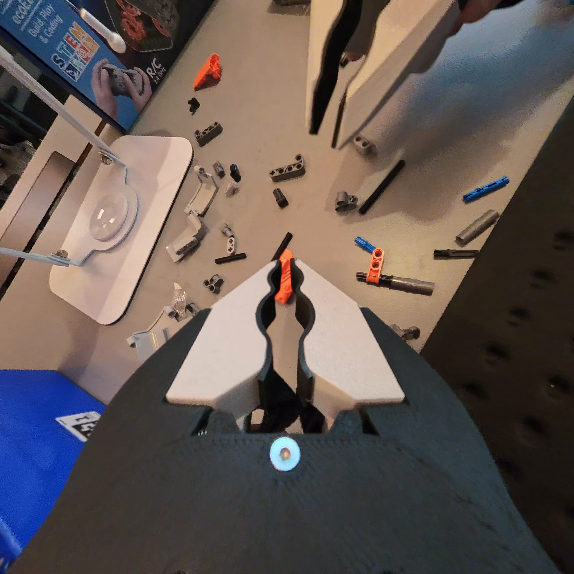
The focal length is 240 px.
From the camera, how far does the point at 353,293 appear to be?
169 mm

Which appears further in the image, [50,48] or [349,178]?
[50,48]

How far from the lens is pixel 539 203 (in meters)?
0.126

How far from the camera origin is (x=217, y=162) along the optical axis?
0.805 ft

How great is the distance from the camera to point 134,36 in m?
0.285

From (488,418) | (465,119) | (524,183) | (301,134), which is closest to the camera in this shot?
(488,418)

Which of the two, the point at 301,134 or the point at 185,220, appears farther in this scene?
the point at 185,220

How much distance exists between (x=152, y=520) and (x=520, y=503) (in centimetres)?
14.7

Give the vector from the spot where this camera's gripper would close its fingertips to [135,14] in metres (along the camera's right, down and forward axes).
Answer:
(-0.174, -0.297, 0.124)

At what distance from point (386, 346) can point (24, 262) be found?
51.0 centimetres

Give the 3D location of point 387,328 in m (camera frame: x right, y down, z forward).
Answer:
(0.035, 0.015, 0.085)

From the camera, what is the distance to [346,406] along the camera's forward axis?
0.064 meters

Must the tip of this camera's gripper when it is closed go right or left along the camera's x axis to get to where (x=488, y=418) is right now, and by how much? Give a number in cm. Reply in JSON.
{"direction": "right", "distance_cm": 9.4}

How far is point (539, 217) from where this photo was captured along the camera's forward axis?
124 mm

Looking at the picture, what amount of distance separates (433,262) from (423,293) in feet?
0.070

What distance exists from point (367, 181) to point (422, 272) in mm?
81

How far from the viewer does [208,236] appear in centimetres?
23.3

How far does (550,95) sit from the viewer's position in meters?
0.151

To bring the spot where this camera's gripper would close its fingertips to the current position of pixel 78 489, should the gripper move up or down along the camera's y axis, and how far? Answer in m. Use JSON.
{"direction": "down", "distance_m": 0.056}

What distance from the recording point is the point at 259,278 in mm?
113

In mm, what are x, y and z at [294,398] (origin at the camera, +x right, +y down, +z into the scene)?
(5, 76, 165)

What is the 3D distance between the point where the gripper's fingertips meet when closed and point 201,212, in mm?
135

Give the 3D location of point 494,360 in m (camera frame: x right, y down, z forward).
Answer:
(0.101, 0.036, 0.117)

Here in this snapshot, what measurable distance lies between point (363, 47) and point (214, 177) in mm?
167

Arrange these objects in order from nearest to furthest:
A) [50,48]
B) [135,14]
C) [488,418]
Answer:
[488,418] → [50,48] → [135,14]

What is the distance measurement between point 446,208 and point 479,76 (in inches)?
4.02

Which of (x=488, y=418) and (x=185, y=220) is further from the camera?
(x=185, y=220)
